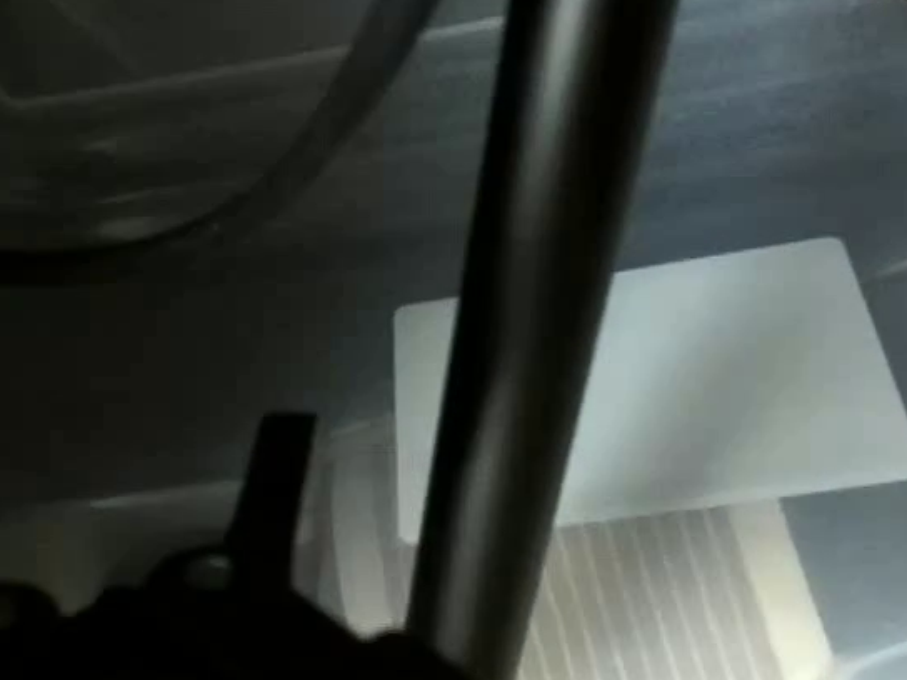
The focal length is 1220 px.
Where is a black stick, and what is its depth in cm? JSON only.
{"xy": [567, 145], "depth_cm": 12.9}
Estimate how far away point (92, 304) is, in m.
0.278
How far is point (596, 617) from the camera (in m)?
0.218
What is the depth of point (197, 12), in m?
0.250
